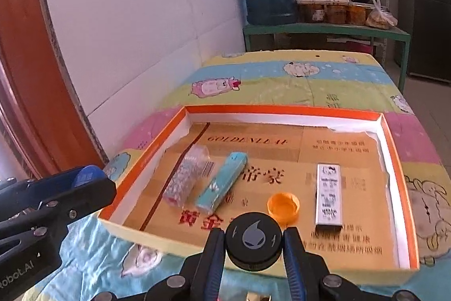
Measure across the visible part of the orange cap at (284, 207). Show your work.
Real size ≈ 3.5 cm
Edges: (273, 194), (296, 221)
Size in the image = √((296 − 273)² + (221 − 194)²) = 35 px
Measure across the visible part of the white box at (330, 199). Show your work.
Real size ≈ 2.6 cm
Edges: (315, 199), (342, 199)
Size in the image = 342 − 315 = 27 px
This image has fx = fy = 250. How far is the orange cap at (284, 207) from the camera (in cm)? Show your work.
Depth = focal length × real size ÷ size in the image = 250 × 3.5 ÷ 35 = 25.0 cm
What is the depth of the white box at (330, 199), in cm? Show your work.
Depth = focal length × real size ÷ size in the image = 250 × 2.6 ÷ 27 = 24.1 cm
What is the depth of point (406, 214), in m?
0.188
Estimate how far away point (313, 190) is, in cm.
25.0
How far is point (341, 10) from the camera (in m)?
0.934
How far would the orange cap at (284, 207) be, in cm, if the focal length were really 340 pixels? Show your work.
Depth = focal length × real size ÷ size in the image = 340 × 3.5 ÷ 35 = 34.0 cm
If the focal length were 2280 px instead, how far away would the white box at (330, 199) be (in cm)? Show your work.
Depth = focal length × real size ÷ size in the image = 2280 × 2.6 ÷ 27 = 219.6 cm
